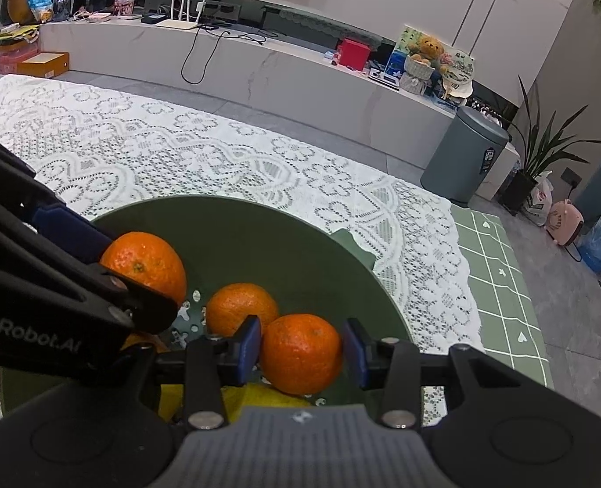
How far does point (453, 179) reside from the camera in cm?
125.2

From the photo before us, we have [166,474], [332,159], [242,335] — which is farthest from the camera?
[332,159]

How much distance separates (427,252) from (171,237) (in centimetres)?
27.3

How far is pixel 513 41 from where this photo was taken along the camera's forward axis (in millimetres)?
1152

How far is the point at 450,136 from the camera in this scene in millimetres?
1210

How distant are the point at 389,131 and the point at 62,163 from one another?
136.5 cm

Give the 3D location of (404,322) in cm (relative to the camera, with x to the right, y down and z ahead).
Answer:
(5.3, 4.0, 16.0)

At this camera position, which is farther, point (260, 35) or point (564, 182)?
point (564, 182)

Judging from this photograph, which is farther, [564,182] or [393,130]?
[564,182]

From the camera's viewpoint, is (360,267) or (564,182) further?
(564,182)

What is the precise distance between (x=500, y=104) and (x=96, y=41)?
2.19 meters

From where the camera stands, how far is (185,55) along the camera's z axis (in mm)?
1300

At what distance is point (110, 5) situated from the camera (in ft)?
4.55

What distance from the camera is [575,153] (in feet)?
4.44

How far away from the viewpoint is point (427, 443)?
4.7 cm

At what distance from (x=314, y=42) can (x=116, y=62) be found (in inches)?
41.38

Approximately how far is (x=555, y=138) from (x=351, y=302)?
169.5 centimetres

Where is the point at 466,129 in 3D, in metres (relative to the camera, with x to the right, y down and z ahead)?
(0.649, -0.451, 1.114)

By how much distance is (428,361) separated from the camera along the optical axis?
0.09 metres

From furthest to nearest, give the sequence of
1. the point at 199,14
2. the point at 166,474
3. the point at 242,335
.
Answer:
the point at 199,14
the point at 242,335
the point at 166,474

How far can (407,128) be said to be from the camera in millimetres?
1372

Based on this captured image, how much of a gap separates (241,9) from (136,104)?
54.55 inches

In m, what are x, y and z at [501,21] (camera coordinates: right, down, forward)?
(0.979, -1.098, 1.106)
